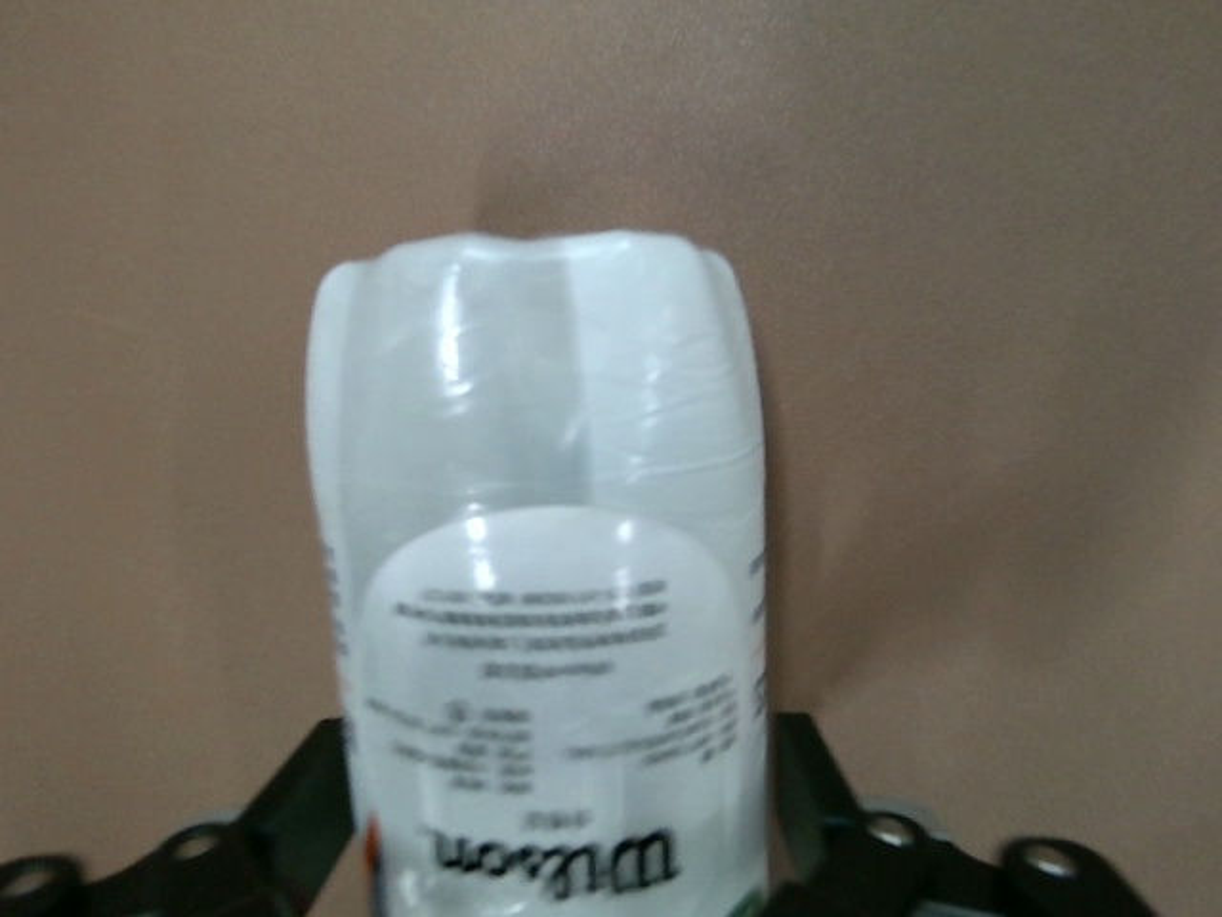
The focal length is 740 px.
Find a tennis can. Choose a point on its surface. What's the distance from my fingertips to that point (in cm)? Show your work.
Where the fingertips would meet: pixel (566, 730), depth ~ 16.4 cm
Tennis can: pixel (545, 575), depth ~ 11.1 cm
Ahead = object depth - fingertip depth = 11.1 - 16.4 = -5.3 cm
Right of the fingertips ~ 0.0 cm
Down from the fingertips ~ -4.3 cm
Distance = sqrt(ahead**2 + right**2 + down**2) = sqrt((-5.3)**2 + 0.0**2 + (-4.3)**2) = 6.8 cm
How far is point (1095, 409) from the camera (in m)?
0.147
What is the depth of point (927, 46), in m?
0.140
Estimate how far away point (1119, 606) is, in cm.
15.3
